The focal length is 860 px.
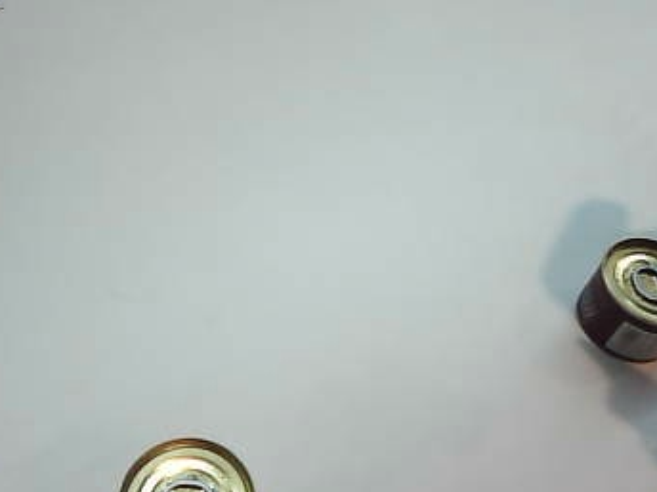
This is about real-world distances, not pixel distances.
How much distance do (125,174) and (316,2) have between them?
208 mm

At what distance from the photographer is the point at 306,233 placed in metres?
0.483

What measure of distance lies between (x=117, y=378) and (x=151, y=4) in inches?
11.18

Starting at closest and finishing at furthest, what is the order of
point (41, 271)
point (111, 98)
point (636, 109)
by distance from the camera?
point (41, 271) < point (111, 98) < point (636, 109)

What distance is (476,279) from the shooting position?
48.2cm

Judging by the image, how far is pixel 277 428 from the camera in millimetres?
410

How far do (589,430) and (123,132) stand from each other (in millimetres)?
303

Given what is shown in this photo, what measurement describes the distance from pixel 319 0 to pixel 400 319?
0.870 feet

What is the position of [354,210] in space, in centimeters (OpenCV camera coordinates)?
(1.5, -2.0, 49.8)

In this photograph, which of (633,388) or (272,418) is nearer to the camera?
(272,418)

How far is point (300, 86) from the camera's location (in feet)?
1.818

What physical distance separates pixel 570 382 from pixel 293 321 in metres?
0.145

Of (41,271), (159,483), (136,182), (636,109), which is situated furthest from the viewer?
(636,109)

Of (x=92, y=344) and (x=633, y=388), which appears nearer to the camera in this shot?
(x=92, y=344)

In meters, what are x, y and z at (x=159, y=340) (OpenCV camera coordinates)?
(-0.084, 0.047, 0.429)

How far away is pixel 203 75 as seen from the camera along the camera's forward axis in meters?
0.547

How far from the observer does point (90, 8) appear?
56.9cm

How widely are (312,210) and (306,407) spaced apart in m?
0.122

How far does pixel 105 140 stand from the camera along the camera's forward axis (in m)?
0.502

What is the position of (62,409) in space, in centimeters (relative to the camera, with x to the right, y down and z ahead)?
(-12.3, 7.5, 39.9)

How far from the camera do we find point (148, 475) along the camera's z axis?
31.3 cm

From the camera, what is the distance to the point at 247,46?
1.869ft
